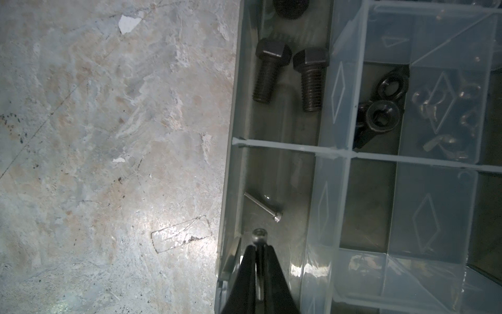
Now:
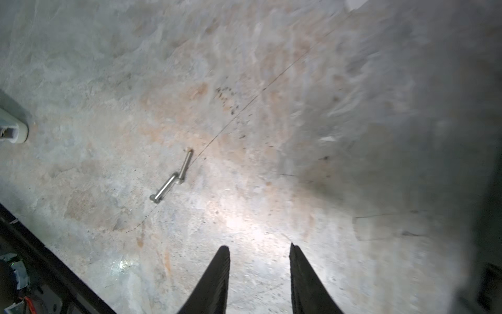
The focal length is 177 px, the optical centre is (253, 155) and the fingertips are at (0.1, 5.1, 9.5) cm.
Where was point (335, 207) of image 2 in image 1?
[133, 226]
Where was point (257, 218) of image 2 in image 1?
[63, 251]
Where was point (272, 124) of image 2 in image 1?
[64, 150]
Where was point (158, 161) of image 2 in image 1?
out of view
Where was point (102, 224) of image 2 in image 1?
out of view
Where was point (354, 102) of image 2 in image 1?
[137, 123]
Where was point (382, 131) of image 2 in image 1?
[164, 148]
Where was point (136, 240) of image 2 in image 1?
out of view
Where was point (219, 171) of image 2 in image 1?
[15, 207]
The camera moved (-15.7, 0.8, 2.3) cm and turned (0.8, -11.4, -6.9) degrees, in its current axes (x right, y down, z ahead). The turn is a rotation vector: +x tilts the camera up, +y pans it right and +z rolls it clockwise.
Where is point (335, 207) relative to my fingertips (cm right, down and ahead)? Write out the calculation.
Same point in image 1: (133, 226)
Lens distortion: small
Corrected for the turn = (133, 226) rotated by (-0.8, 11.4, 6.9) degrees = (172, 210)
Shift in x = 172 − 335 = -163 px
Pixels from centre = 172 − 253 = -81 px
Depth = (focal length × move right − pixels from centre × move ahead) ÷ shift = (177 × (-15.7) − (-81) × 2.3) ÷ (-163) = (-2778.9 − (-186.3)) ÷ (-163) = -2592.6 ÷ (-163) = 15.9 cm
Right of the camera ≈ 7.4 cm
Down from the camera ≈ 4.4 cm
Offset = (right, down, depth) − fingertips = (7.4, 4.4, 15.9) − (0.1, 5.1, 9.5) = (7.3, -0.7, 6.4) cm
Between the fingers? no
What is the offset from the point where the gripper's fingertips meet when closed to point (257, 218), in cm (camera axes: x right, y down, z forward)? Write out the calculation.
Same point in image 1: (63, 251)
Lens distortion: small
Corrected for the turn = (63, 251) rotated by (-0.8, 11.4, 6.9) degrees = (117, 220)
Shift in x = 117 − 257 = -140 px
Pixels from centre = 117 − 253 = -136 px
Depth = (focal length × move right − pixels from centre × move ahead) ÷ shift = (177 × (-15.7) − (-136) × 2.3) ÷ (-140) = (-2778.9 − (-312.8)) ÷ (-140) = -2466.1 ÷ (-140) = 17.6 cm
Right of the camera ≈ 0.4 cm
Down from the camera ≈ 5.9 cm
Offset = (right, down, depth) − fingertips = (0.4, 5.9, 17.6) − (0.1, 5.1, 9.5) = (0.3, 0.8, 8.1) cm
Between the fingers? no
